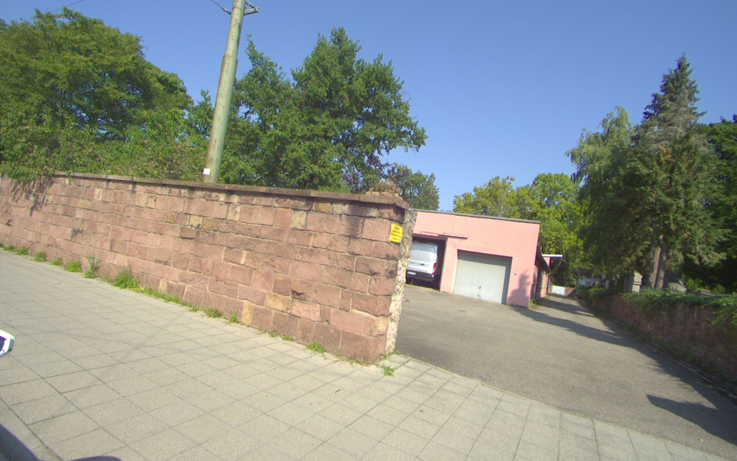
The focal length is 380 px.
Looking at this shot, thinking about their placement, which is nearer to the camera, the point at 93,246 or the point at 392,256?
the point at 392,256

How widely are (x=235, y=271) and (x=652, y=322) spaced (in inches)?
577

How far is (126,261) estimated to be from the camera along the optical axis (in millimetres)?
6938

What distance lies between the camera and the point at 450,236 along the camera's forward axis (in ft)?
65.6

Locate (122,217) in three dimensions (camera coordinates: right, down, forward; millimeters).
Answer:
(-4691, -430, 7178)

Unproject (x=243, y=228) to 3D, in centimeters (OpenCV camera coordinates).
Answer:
(-189, -18, 565)

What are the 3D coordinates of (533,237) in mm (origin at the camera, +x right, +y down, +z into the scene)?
(7839, -165, 18215)

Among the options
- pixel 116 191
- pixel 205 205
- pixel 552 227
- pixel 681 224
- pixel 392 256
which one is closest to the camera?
pixel 392 256

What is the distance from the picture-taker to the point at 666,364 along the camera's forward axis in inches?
321

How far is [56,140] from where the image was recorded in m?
9.47

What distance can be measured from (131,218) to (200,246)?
200cm

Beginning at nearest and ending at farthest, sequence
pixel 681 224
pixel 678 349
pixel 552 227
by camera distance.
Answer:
pixel 678 349, pixel 681 224, pixel 552 227

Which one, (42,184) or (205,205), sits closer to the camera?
(205,205)

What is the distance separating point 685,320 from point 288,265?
435 inches

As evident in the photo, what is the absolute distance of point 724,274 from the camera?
3099 cm

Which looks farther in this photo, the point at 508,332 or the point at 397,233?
the point at 508,332

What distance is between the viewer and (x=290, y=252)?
17.0ft

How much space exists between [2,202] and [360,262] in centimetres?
1071

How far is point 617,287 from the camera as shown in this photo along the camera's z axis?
82.6 ft

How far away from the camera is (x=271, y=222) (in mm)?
5410

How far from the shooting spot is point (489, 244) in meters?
19.1

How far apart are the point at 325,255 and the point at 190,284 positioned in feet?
8.63

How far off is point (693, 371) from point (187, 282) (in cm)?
989
